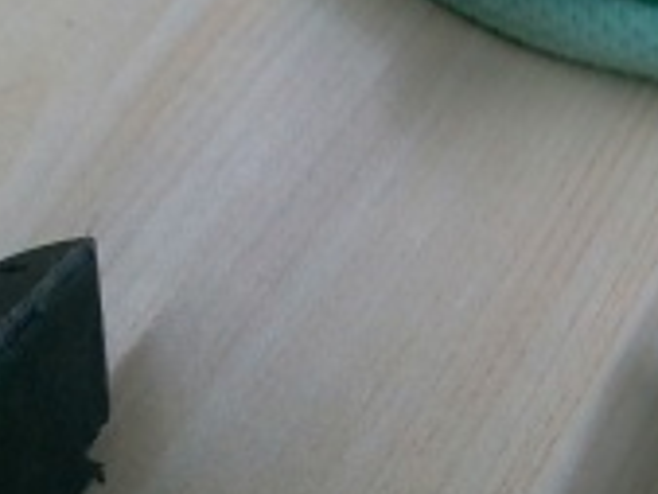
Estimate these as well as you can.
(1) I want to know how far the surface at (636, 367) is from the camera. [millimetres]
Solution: It's 109 mm away.
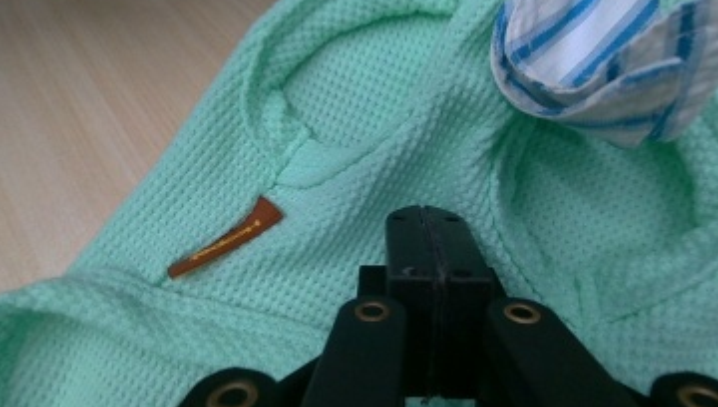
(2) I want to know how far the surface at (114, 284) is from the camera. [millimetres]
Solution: It's 125 mm away.
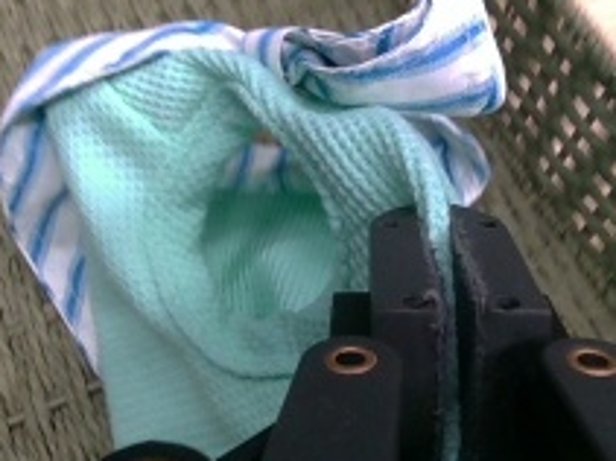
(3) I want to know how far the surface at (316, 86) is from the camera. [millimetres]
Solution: It's 133 mm away.
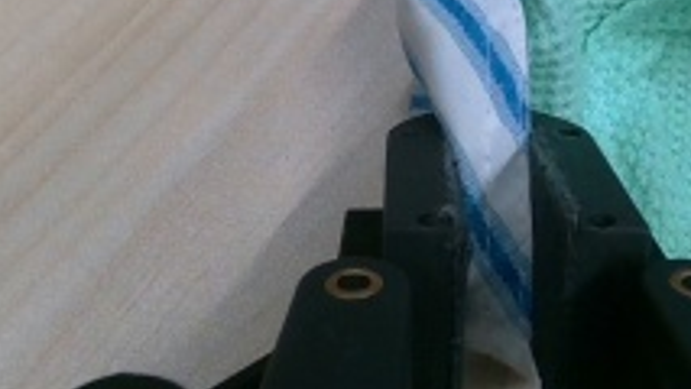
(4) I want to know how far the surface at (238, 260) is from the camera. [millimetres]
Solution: It's 115 mm away.
